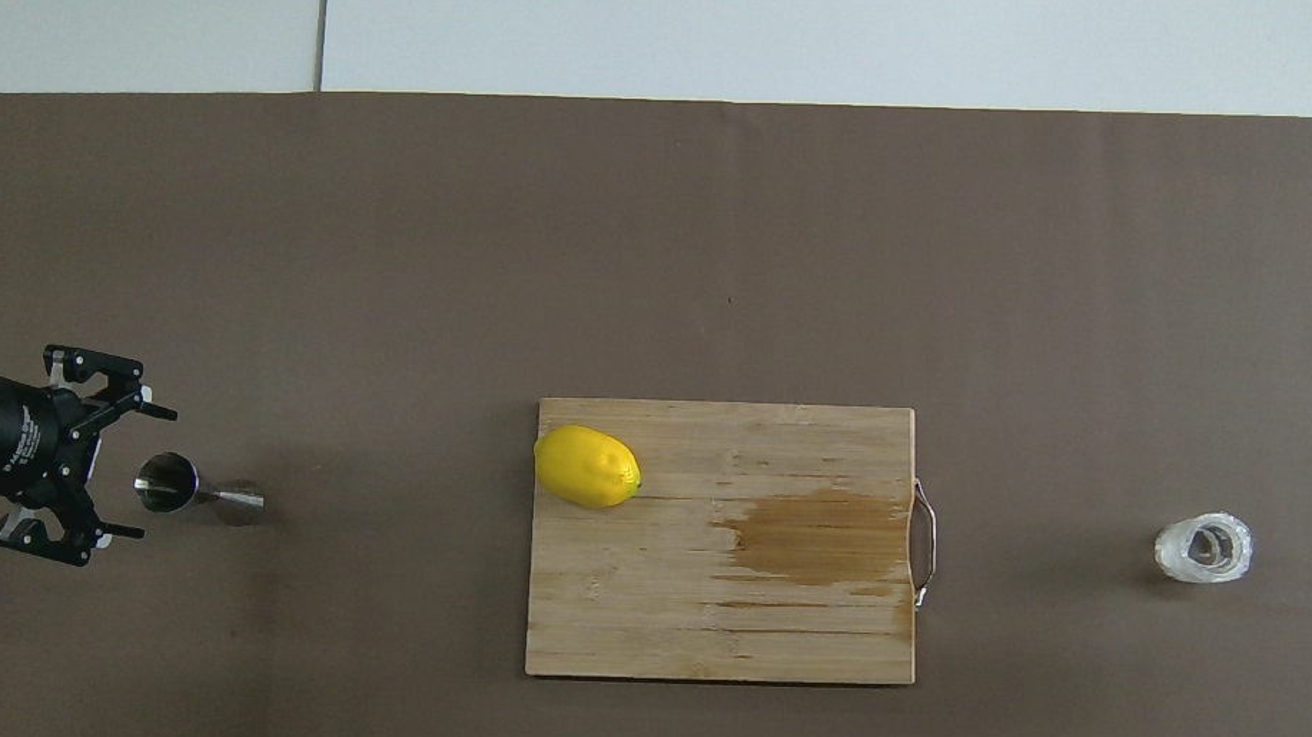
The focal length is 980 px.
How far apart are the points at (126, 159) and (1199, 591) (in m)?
1.064
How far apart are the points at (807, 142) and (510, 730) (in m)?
0.604
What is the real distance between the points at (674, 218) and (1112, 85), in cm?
44.0
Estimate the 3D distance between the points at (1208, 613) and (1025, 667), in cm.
17.0
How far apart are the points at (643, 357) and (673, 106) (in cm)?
24.6
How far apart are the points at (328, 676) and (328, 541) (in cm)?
11.7
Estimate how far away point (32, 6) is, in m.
0.941
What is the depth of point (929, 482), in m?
0.879
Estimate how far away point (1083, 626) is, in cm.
86.2
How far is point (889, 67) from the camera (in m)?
0.939
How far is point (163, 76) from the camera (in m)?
0.936
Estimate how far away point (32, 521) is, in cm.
67.2
